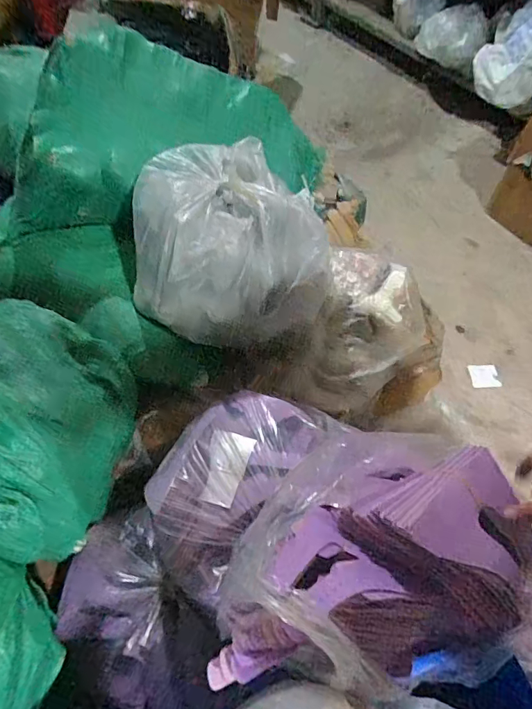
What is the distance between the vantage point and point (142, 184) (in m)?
0.884

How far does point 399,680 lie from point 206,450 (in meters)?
0.398

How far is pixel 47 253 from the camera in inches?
42.67

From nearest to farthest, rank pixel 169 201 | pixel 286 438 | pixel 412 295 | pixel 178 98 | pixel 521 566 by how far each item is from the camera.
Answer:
pixel 521 566 → pixel 286 438 → pixel 169 201 → pixel 412 295 → pixel 178 98

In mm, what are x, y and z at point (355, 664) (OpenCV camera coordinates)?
(74, 254, 371)

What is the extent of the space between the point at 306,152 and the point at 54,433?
91.2 cm

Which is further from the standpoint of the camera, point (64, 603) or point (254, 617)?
point (64, 603)

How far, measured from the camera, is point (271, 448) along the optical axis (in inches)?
28.64

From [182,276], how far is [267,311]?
6.65 inches

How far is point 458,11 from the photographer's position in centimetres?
211.9

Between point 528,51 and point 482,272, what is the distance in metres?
0.976

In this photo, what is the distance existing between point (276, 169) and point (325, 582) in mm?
1018

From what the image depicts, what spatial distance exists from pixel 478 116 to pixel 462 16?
1.431 ft

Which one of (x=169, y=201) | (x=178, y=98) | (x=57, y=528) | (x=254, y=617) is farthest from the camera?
(x=178, y=98)

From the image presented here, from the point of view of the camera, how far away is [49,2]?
1562mm

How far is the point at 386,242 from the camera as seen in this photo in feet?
5.759

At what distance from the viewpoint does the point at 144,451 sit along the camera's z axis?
943 millimetres

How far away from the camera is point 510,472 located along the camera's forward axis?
1.273 metres

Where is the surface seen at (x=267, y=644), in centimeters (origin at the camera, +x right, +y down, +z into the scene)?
(0.1, 25.5, 39.7)

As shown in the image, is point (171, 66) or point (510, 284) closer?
point (171, 66)

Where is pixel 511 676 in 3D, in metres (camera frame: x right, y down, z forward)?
(0.266, 0.349, 0.491)

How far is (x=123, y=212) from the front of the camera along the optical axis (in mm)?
1023

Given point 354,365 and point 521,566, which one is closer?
point 521,566
